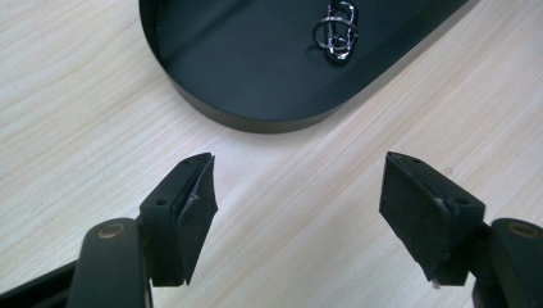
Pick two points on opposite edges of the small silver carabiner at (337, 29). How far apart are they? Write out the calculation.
Actual size ≈ 2.9 cm
Endpoints: (320, 21), (357, 39)
Size in pixels = √((357 - 320)² + (39 - 21)²) = 41 px
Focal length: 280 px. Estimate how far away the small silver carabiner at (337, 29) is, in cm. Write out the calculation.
Depth = focal length · actual size / size in pixels = 280 · 2.9 / 41 = 19.8 cm
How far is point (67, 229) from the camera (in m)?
0.16
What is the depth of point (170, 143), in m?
0.17
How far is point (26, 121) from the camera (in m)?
0.17
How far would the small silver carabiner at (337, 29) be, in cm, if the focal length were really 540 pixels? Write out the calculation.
Depth = focal length · actual size / size in pixels = 540 · 2.9 / 41 = 38.2 cm
